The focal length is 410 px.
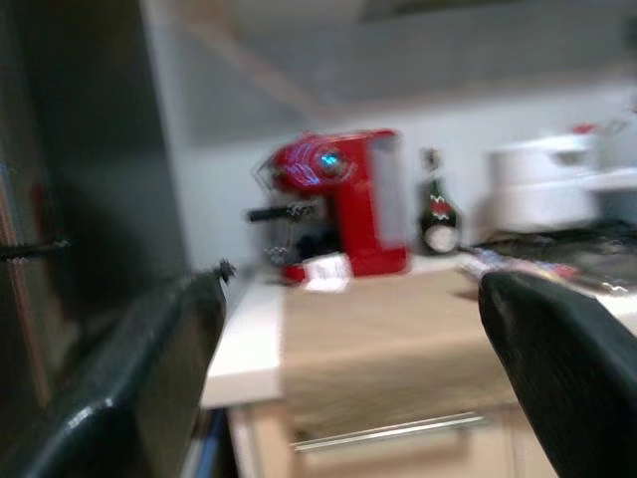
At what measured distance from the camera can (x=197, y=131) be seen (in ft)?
3.016

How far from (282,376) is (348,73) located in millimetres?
742

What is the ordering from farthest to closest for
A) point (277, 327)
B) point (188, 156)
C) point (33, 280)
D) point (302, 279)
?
point (188, 156) > point (302, 279) > point (277, 327) > point (33, 280)

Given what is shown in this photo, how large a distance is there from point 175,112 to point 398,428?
31.67 inches

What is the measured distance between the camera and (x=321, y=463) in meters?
0.442

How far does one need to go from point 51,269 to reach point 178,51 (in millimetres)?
671

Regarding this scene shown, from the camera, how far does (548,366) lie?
0.072 m

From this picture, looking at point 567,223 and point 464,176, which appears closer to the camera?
point 567,223

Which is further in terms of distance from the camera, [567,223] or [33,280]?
[567,223]

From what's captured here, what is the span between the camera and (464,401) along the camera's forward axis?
0.423m

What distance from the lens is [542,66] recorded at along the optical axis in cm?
95.1

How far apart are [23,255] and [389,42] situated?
843 millimetres

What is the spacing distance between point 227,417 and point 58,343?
0.624 feet

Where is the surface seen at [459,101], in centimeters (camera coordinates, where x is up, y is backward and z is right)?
(32.5, -94.7, 32.5)

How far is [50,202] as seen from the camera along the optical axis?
421 millimetres

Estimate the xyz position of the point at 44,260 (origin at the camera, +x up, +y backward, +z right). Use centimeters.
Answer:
(-2.1, -40.4, -28.0)

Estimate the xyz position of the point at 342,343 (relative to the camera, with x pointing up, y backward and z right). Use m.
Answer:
(-0.117, -0.452, 0.024)

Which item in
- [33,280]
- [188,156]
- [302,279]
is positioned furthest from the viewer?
[188,156]

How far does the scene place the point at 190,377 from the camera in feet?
0.258

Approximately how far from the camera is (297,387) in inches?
16.20

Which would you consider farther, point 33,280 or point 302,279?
point 302,279

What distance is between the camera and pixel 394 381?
1.358ft

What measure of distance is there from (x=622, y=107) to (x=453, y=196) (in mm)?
470
